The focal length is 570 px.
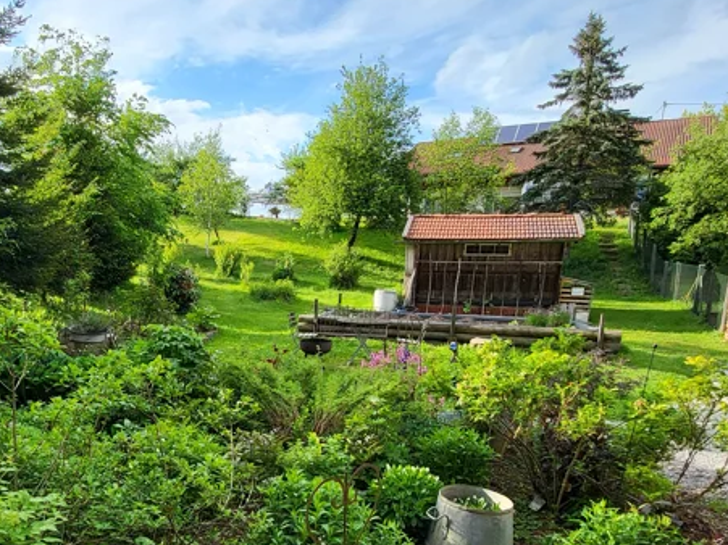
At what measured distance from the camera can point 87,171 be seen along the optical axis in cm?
1445

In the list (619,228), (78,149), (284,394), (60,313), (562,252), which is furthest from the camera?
(619,228)

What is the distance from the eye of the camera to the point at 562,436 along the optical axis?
15.3ft

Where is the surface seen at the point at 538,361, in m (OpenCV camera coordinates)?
(1.29, 0.76, 4.86)

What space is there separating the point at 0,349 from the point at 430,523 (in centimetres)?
371

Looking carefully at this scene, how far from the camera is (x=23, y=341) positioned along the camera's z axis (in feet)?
11.7

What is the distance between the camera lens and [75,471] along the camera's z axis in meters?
2.96

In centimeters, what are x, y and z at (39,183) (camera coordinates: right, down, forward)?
(-680, -186, 1128)

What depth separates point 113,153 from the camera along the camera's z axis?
14.9m

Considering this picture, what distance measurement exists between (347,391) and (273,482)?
1902mm

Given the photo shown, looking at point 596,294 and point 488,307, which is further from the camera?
point 596,294

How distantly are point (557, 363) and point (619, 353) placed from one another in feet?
28.3

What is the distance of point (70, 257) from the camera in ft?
36.0

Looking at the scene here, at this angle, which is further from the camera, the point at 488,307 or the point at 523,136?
the point at 523,136

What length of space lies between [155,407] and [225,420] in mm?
709

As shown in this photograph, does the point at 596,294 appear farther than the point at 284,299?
Yes

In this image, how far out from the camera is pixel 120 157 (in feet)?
49.2

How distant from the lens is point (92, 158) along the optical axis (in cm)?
1449

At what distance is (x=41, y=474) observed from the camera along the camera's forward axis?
9.57ft

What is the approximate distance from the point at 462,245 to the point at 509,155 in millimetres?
21081

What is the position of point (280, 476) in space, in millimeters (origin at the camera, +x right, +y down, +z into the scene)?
(-607, 1443, 3823)

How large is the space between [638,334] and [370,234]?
18.5m

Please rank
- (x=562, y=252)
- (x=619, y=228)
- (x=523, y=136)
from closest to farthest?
1. (x=562, y=252)
2. (x=619, y=228)
3. (x=523, y=136)
